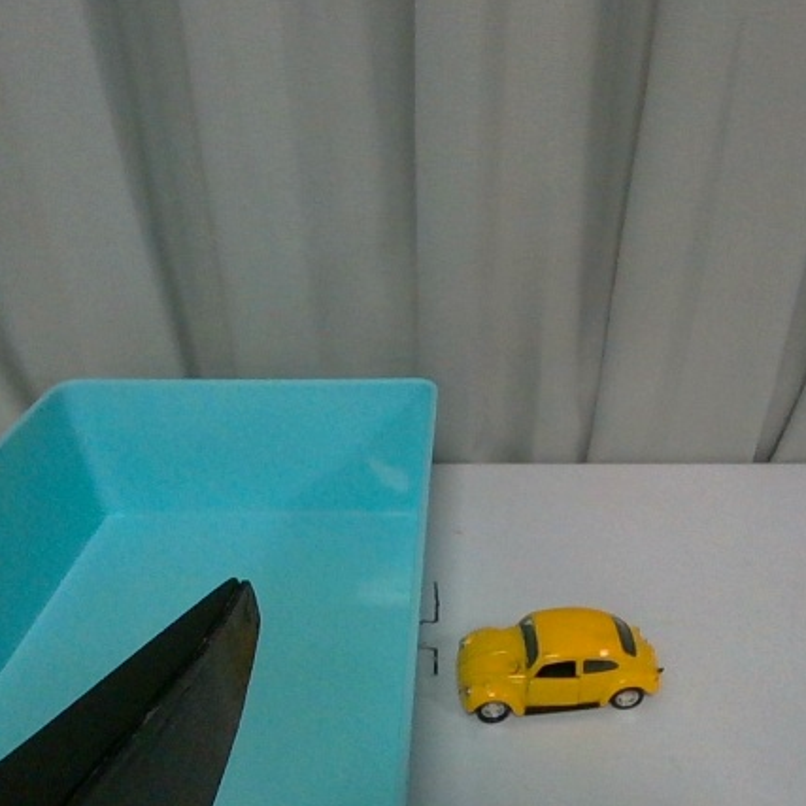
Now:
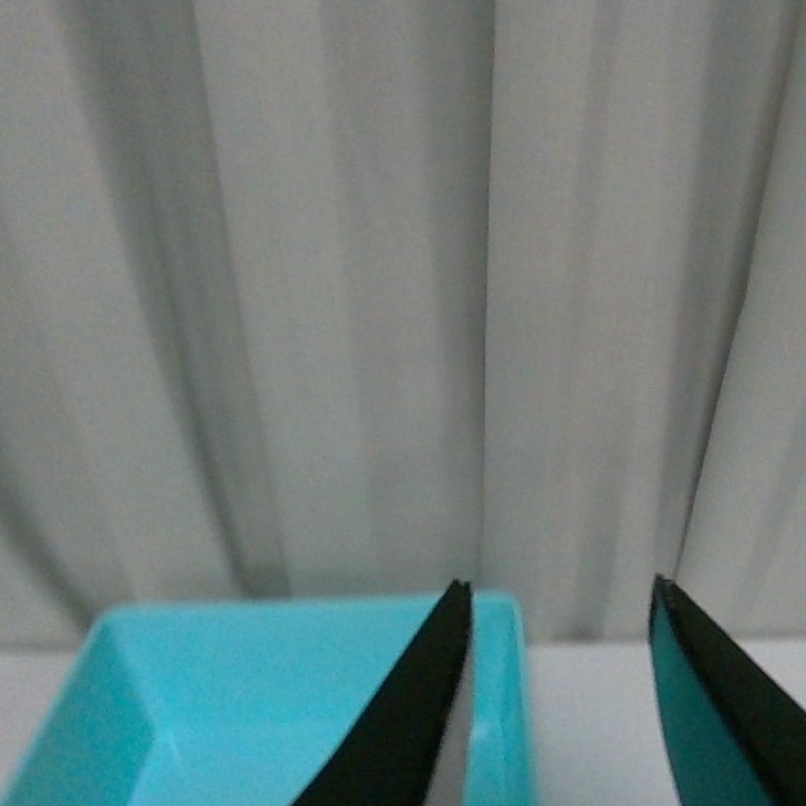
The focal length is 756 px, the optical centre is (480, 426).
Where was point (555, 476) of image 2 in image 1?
[476, 268]
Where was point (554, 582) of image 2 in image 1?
[479, 385]
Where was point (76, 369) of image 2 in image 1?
[34, 139]
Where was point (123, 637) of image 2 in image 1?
[74, 403]
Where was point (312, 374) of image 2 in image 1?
[250, 153]
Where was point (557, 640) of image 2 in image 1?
[487, 453]
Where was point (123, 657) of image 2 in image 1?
[77, 430]
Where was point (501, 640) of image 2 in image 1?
[424, 418]
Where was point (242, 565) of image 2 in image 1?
[191, 363]
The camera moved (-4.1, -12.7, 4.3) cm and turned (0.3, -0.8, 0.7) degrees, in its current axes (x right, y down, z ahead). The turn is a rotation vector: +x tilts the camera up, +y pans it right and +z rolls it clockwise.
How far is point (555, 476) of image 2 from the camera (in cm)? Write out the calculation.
Match in image 1: (476, 268)
Lens distortion: small
Without the rotation = (476, 268) rotated by (-0.3, 0.8, -0.7) degrees = (485, 272)
Shift in y = 272 - 476 = -204 px
Pixels from centre = 272 - 426 = -154 px
Depth = (focal length × move down - pixels from centre × move ahead) / shift = (756 × (-12.7) - (-154) × 4.3) / (-204) = (-9601.2 - (-662.2)) / (-204) = -8939 / (-204) = 43.8 cm
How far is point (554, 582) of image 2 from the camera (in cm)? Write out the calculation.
Match in image 1: (479, 385)
Lens distortion: small
Without the rotation = (479, 385) rotated by (-0.3, 0.8, -0.7) degrees = (489, 389)
Shift in y = 389 - 582 = -193 px
Pixels from centre = 389 - 426 = -37 px
Depth = (focal length × move down - pixels from centre × move ahead) / shift = (756 × (-12.7) - (-37) × 4.3) / (-193) = (-9601.2 - (-159.1)) / (-193) = -9442.1 / (-193) = 48.9 cm
